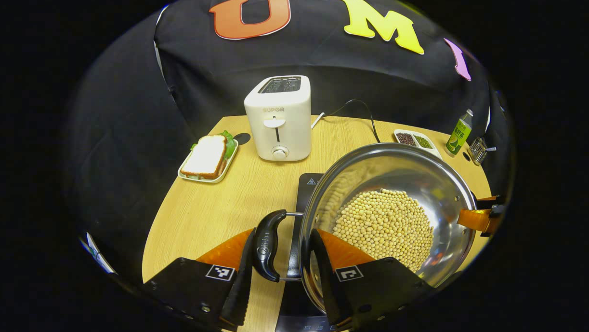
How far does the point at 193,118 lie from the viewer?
0.500m

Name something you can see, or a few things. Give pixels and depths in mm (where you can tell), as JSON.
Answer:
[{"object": "black curved side handle", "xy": [268, 242], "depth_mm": 108}, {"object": "black induction cooktop", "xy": [307, 193]}, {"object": "small tray", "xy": [226, 168], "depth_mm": 290}, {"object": "light wooden table", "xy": [200, 217], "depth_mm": 231}]

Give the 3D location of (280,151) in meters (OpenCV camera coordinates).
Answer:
(-0.026, -0.031, 0.287)

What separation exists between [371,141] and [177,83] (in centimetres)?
68.7

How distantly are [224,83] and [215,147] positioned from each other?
1.011 ft

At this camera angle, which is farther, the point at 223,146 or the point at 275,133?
the point at 223,146

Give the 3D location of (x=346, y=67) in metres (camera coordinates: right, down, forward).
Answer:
(0.172, -0.358, 0.382)

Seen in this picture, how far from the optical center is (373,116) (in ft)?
1.687

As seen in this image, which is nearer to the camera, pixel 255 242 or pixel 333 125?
pixel 255 242

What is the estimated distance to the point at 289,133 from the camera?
0.261m

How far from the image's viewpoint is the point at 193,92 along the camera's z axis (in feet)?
1.367

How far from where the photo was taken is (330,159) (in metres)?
0.333

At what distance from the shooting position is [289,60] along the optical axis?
37.7cm

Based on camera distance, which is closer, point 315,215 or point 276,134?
point 315,215

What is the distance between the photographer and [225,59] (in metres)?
0.348

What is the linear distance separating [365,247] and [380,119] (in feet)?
1.814

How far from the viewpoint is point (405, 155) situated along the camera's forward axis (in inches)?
6.77

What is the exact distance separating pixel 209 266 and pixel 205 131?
640 millimetres
